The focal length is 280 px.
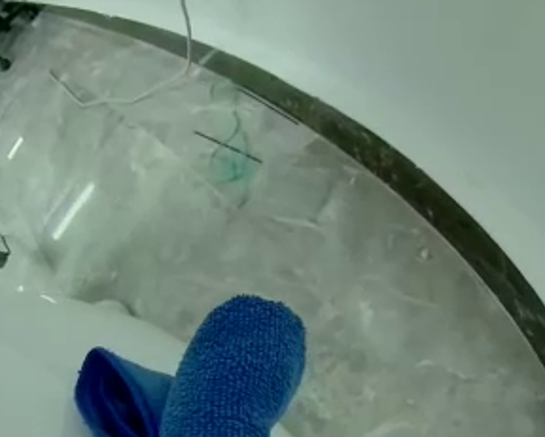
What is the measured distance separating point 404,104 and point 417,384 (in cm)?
37.0

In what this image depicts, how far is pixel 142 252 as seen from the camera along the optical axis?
0.52m

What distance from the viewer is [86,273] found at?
20.95 inches

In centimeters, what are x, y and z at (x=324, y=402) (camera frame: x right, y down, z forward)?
(9.3, 26.6, 38.0)

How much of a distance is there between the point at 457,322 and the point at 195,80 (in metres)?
0.67

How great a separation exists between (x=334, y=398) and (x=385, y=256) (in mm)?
227

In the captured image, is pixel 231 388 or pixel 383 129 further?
pixel 383 129

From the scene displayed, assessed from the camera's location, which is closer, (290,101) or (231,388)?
(231,388)

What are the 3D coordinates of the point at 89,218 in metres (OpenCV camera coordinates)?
(-0.406, -0.023, 0.579)

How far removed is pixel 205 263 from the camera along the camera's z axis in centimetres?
48.9

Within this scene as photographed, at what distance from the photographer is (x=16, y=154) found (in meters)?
0.75

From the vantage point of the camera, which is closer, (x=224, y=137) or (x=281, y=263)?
(x=281, y=263)

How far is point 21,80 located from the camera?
905 mm

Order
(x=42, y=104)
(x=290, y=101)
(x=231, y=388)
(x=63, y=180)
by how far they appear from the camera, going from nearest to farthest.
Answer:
(x=231, y=388) → (x=290, y=101) → (x=63, y=180) → (x=42, y=104)

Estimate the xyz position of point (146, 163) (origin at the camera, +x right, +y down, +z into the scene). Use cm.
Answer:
(-25.8, -12.8, 59.1)

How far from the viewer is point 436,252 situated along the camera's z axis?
436 millimetres

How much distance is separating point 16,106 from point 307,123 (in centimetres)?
107.6

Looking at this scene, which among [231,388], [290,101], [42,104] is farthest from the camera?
[42,104]

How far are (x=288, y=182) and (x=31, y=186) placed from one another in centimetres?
72.8

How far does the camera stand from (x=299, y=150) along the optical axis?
53.2cm

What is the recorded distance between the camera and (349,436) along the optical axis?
356 millimetres

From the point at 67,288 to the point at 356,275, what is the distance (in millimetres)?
602

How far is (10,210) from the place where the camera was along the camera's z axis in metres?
0.67
